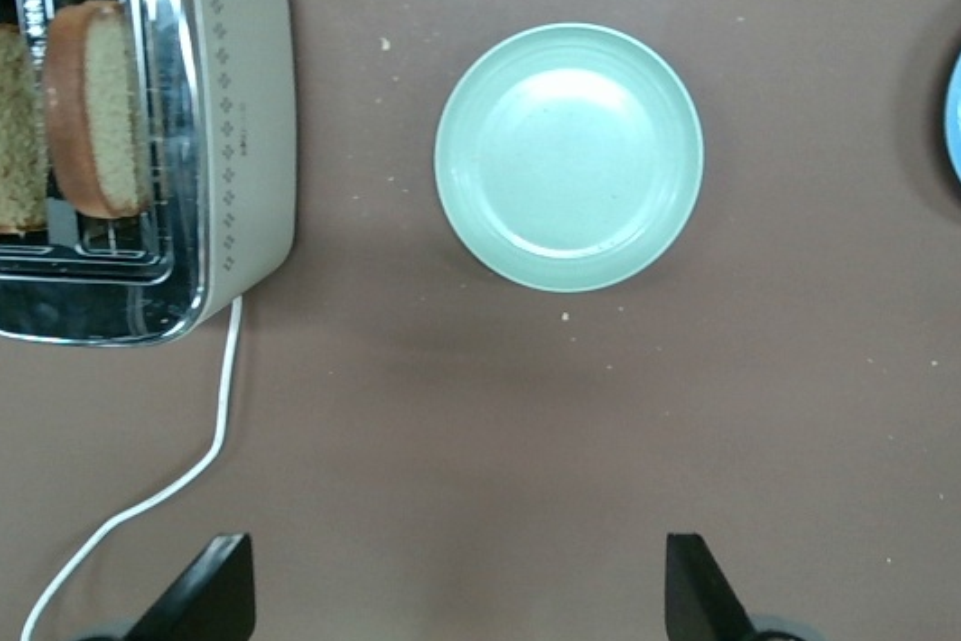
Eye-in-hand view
In the wrist cam view, is the mint-green plate at (569,150) up or down from where the gripper points, and by how much, in m? Target offset 0.131 m up.
Along the approach direction, how far is the mint-green plate at (569,150) past the fingertips, in m? 0.387 m along the approach axis.
Is the tool tip left of the mint-green plate at (569,150)? Reply YES or NO. YES
